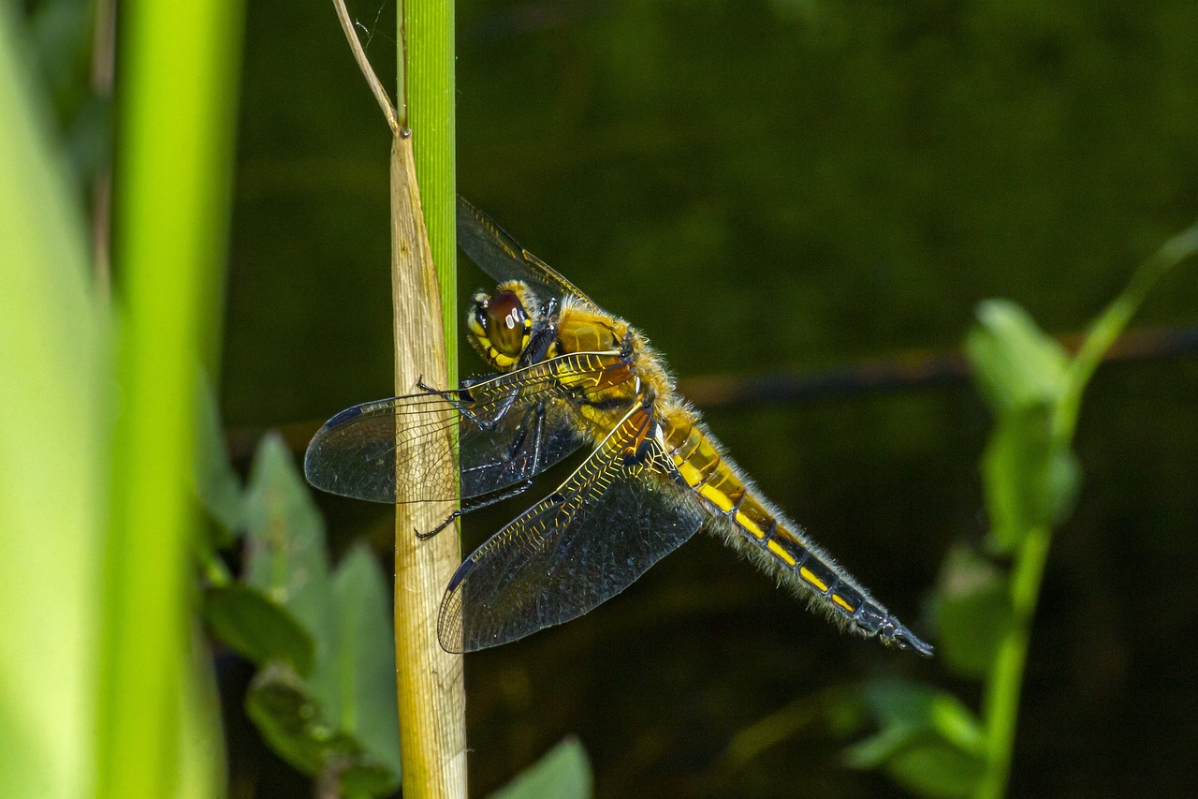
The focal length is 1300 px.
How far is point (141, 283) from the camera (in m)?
0.039
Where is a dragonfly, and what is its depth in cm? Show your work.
Position in the image: (548, 423)
Endpoints: (347, 409), (927, 644)
Size in pixels = √((927 − 347)² + (644 − 409)²) = 626 px
True size ≈ 4.7 cm
Depth = focal length × true size / size in pixels = 1300 × 4.7 / 626 = 9.8 cm
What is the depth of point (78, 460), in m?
0.063
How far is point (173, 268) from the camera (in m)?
0.039
